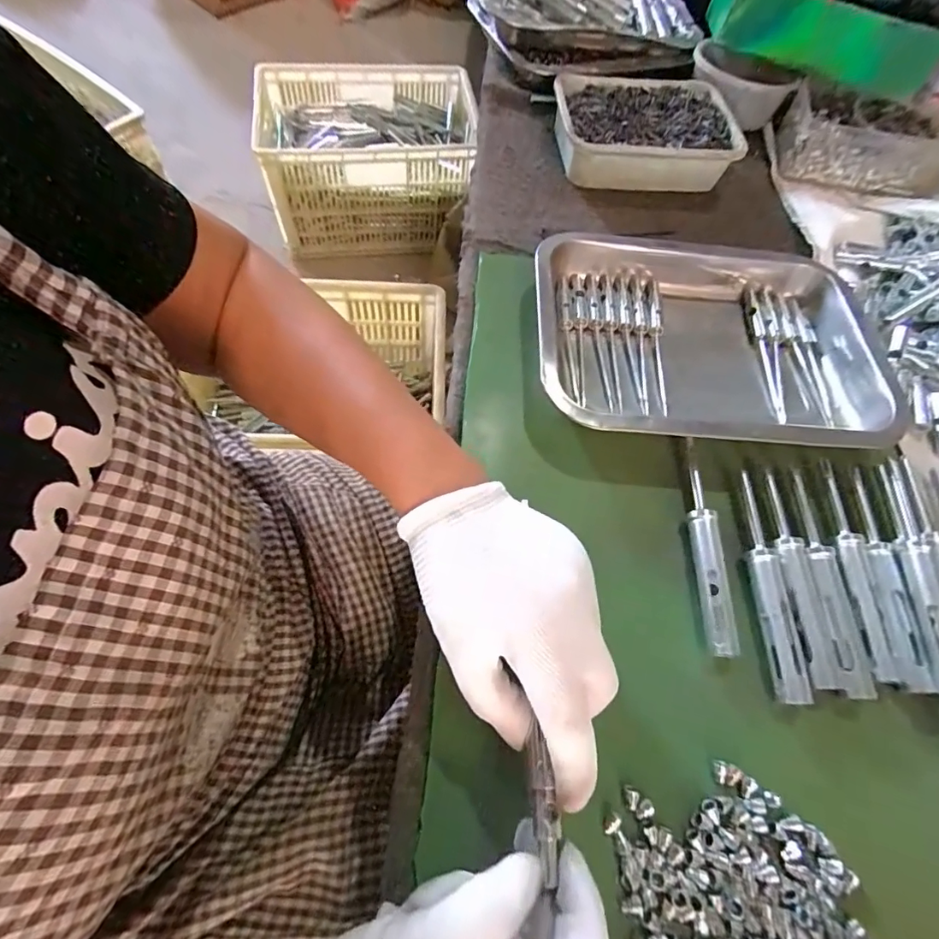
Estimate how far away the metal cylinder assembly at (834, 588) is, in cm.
31.1
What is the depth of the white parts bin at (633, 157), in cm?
49.6
